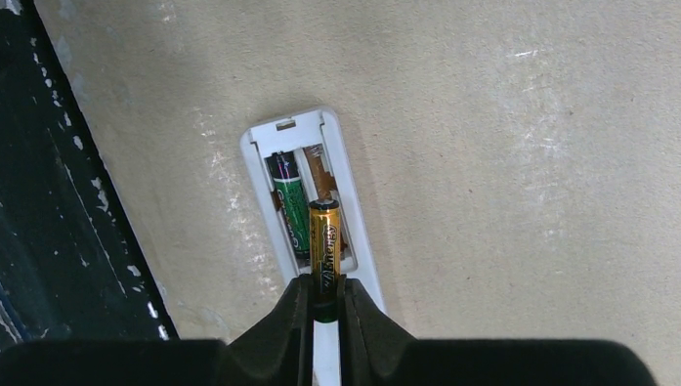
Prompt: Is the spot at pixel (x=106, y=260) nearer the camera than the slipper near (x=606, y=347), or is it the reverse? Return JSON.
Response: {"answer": null}

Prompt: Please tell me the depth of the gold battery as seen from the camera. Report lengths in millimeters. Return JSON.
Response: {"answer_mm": 139}

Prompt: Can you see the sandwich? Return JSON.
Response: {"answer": false}

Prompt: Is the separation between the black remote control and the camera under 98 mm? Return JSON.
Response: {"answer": null}

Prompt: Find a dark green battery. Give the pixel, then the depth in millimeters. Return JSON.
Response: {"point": [290, 206], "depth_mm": 155}

